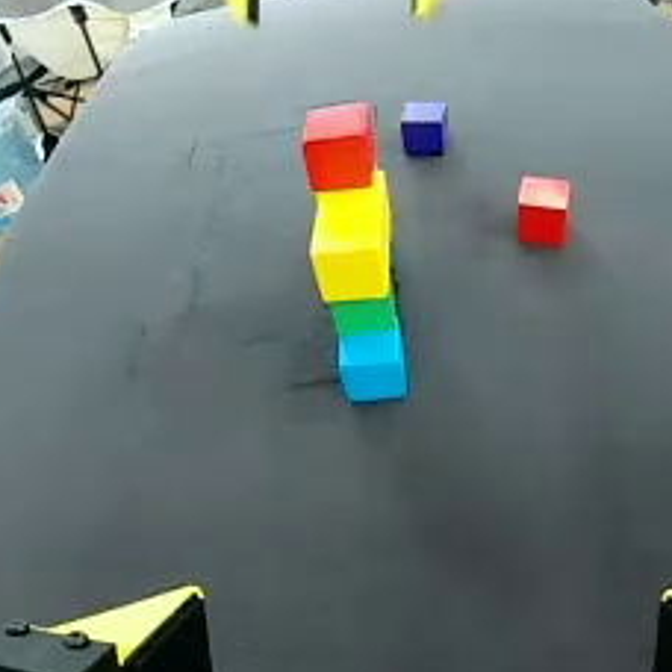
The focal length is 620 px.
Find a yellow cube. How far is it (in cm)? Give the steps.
Position in the image: (352, 234)
Endpoints: (313, 237), (390, 237)
Span in pixels = 390 - 313 = 77 px
Physical span ≈ 3.4 cm
Depth = focal length · physical span / span in pixels = 620 · 3.4 / 77 = 27.4 cm
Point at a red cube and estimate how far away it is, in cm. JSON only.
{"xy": [337, 137], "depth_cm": 26.5}
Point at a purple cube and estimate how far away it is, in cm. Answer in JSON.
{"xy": [422, 122], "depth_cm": 42.7}
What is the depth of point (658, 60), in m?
0.536
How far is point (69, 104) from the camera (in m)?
1.961
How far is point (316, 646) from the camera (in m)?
0.251
